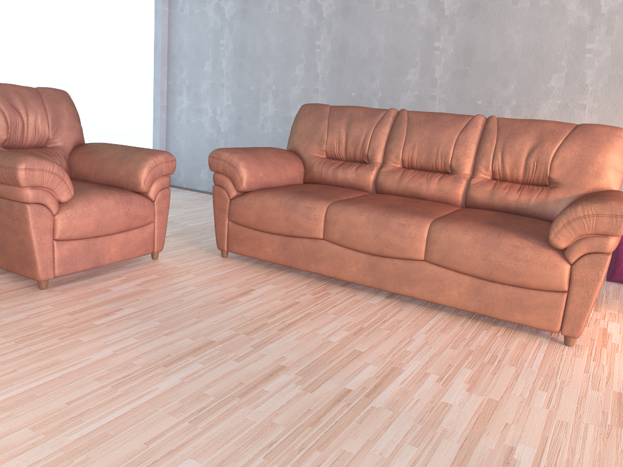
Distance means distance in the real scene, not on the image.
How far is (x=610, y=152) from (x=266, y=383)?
85.1 inches

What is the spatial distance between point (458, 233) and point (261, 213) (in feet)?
3.60

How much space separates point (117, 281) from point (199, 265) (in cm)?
50

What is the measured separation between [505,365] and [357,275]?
908 millimetres

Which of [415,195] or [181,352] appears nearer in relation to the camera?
[181,352]

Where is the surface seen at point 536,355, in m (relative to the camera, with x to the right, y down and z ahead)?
(0.93, 0.50, 2.23)

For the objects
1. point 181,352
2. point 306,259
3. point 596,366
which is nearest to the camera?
point 181,352

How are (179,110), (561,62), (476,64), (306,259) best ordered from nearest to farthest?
1. (306,259)
2. (561,62)
3. (476,64)
4. (179,110)

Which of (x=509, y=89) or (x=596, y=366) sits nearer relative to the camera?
(x=596, y=366)

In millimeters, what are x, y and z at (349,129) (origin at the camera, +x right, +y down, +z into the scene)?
(245, -673, 3480)

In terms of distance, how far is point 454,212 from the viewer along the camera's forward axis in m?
2.83

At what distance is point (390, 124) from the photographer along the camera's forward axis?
341cm

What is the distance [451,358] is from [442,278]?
516 mm

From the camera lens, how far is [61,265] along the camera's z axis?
254 cm

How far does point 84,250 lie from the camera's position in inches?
104

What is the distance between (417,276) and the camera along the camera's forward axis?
8.62ft

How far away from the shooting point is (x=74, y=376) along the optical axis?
1769 millimetres

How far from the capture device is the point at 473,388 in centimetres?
190

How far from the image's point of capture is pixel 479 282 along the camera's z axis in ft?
8.14

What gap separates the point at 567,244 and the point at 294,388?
131 centimetres

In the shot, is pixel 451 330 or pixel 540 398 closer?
pixel 540 398

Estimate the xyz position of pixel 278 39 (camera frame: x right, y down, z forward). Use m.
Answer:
(-0.29, -1.73, 4.81)

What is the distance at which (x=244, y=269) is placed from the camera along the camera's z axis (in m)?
3.08
